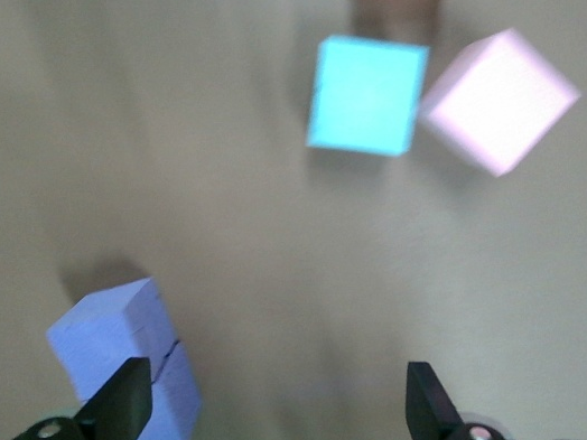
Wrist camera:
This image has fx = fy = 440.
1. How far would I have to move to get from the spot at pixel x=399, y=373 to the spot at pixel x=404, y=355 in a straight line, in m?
0.018 m.
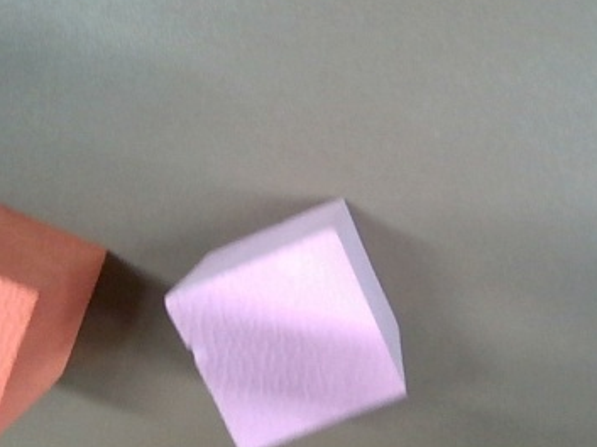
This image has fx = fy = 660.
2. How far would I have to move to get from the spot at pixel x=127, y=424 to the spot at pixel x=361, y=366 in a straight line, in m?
0.130 m.
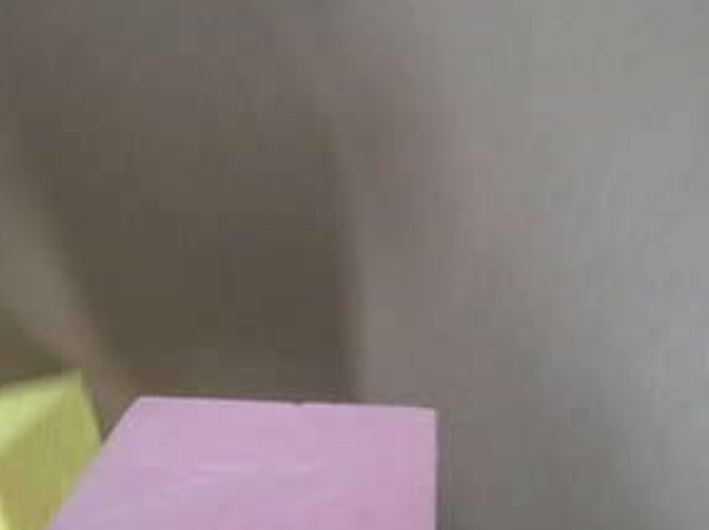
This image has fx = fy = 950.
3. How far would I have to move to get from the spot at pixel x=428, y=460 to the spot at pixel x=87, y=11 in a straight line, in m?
0.152 m.
